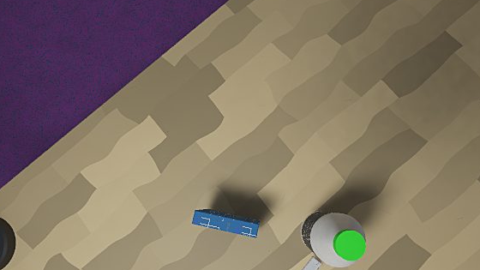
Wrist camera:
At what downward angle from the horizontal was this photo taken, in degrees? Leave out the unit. 78
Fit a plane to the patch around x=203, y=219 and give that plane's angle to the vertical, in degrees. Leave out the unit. 90
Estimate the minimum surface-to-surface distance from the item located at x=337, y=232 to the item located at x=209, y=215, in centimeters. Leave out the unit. 6.2
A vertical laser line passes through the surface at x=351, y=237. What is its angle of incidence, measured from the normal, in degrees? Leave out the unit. 0
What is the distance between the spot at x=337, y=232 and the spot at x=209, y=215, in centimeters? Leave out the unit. 15.0
